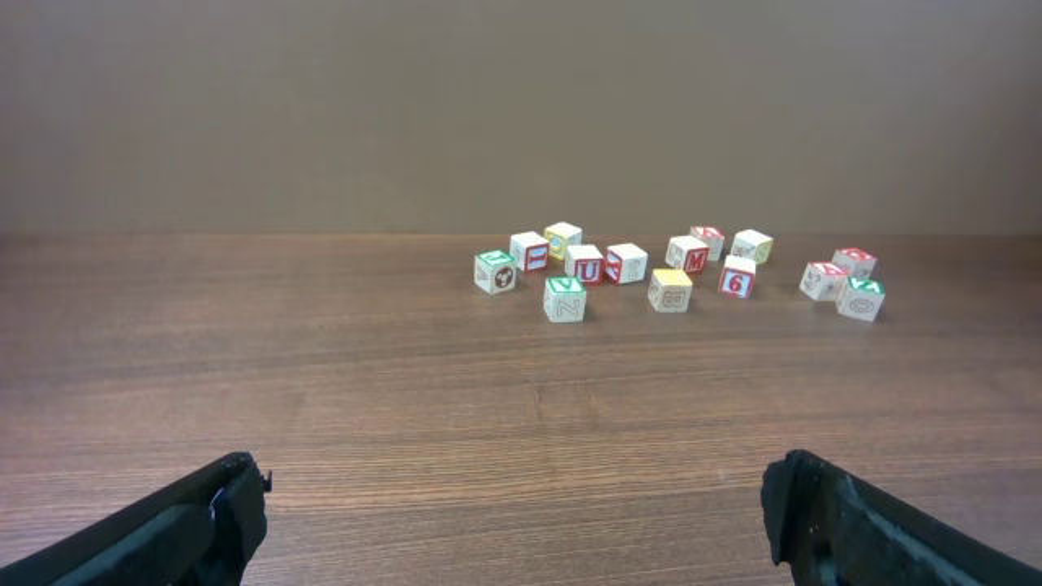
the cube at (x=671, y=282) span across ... 4 centimeters
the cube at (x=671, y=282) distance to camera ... 49 centimeters
